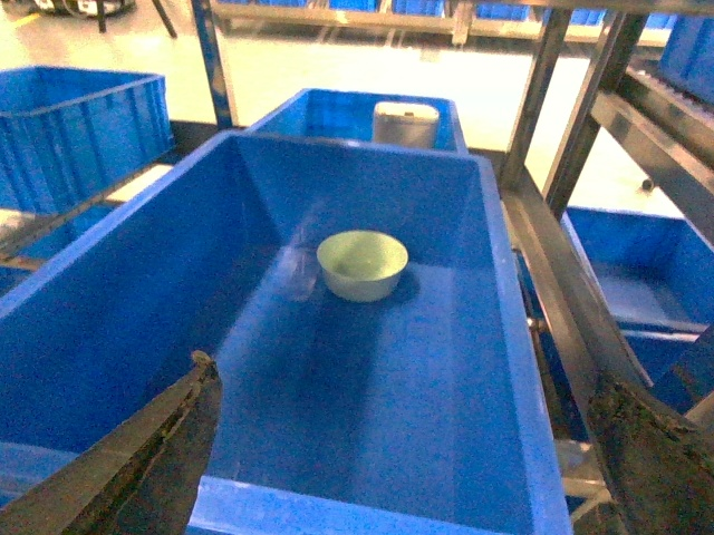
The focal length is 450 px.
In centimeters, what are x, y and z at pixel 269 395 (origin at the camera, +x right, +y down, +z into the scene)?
(-10.0, 12.1, 45.1)

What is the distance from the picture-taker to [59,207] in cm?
73.5

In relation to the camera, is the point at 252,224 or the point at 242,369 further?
the point at 252,224

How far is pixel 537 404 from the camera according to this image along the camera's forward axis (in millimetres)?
250

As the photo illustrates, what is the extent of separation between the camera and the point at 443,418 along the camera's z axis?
44.1 centimetres

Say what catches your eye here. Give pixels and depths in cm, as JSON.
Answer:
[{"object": "bowl", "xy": [363, 264], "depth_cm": 63.4}]

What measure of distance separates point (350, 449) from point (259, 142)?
0.408 metres

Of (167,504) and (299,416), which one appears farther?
(299,416)

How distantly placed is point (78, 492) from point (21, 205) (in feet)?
2.864

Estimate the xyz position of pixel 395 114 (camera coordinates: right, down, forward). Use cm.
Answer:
(5.3, -31.4, 86.3)

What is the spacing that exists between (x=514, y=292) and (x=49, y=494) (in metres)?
0.321

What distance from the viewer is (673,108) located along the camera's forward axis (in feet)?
2.158

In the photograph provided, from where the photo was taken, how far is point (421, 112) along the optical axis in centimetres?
88.5

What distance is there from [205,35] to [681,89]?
91.3cm

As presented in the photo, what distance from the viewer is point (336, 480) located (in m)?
0.381

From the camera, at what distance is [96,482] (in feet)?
0.210

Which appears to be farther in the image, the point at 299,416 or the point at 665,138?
the point at 665,138

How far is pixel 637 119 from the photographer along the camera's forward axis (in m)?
0.691
